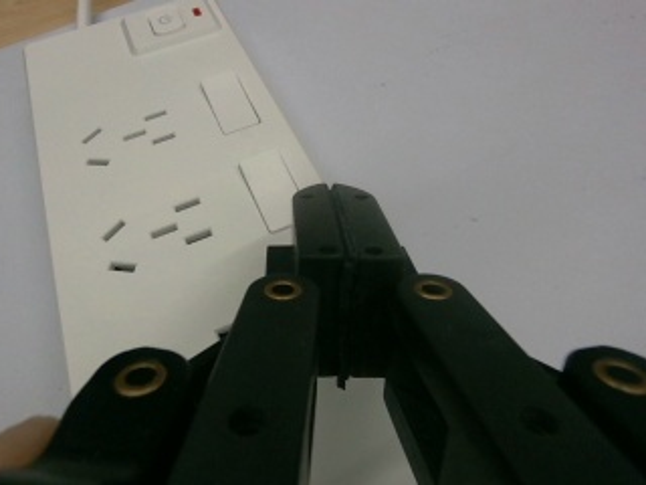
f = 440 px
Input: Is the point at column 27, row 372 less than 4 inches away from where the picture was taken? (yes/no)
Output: No.
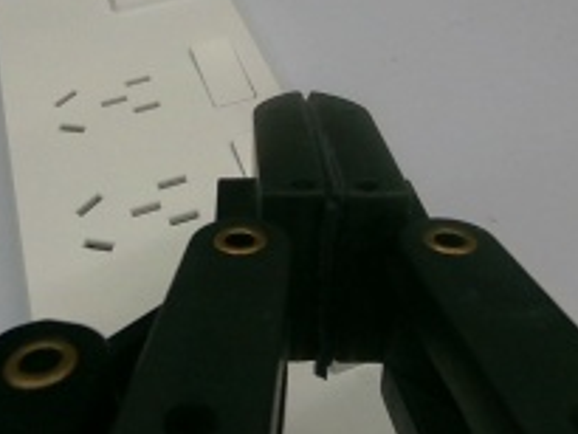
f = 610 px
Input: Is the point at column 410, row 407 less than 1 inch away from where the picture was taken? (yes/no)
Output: No.
